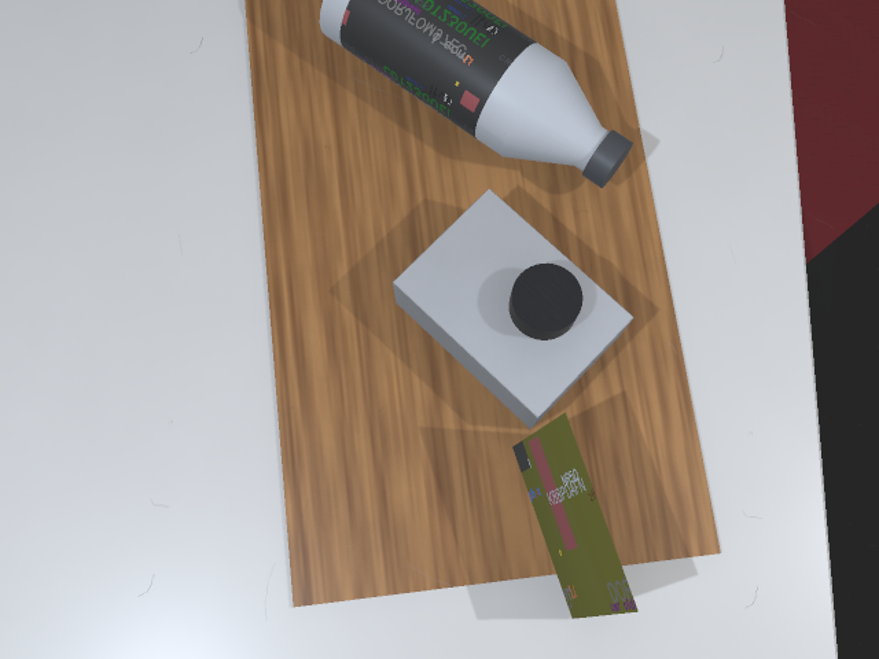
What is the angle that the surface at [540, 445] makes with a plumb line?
About 15 degrees
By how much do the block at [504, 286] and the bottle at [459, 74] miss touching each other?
About 1 inch
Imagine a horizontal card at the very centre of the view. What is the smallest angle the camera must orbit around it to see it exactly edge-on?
About 76 degrees
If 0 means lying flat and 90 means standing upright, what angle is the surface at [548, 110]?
About 31 degrees
